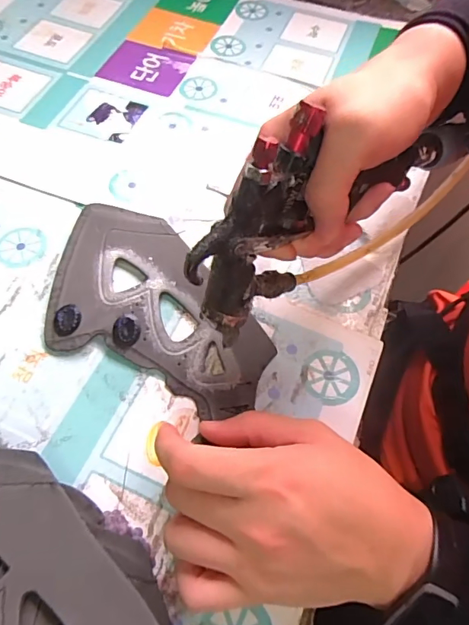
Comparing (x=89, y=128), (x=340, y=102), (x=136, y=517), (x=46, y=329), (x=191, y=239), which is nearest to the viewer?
(x=340, y=102)

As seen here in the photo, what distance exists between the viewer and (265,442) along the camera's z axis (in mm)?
263

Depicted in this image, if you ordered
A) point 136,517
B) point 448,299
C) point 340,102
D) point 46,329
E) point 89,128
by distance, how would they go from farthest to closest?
1. point 448,299
2. point 89,128
3. point 46,329
4. point 136,517
5. point 340,102

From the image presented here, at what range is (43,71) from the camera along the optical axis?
472mm

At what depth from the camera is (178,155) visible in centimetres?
41.7

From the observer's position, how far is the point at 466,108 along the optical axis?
0.281 meters

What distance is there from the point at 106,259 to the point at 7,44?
1.065 feet

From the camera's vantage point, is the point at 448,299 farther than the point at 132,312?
Yes

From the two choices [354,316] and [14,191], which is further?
[14,191]

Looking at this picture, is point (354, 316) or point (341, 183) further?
point (354, 316)

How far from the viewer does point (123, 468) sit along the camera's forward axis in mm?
283

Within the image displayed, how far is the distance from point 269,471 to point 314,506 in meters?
0.028

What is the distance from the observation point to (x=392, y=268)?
1.210ft

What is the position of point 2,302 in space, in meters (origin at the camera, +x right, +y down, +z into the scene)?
(-0.174, -0.007, 0.335)

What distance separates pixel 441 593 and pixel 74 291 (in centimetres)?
28.8

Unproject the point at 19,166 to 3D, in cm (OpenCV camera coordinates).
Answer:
(-19.5, -13.2, 40.5)

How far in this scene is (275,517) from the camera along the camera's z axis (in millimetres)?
217

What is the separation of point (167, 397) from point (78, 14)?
490 millimetres

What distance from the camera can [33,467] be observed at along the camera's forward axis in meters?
0.268

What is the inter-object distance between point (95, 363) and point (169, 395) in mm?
58

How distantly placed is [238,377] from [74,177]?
0.786ft

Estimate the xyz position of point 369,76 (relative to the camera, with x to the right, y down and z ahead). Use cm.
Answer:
(7.1, -12.5, 23.6)

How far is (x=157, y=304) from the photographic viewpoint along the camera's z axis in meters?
0.334
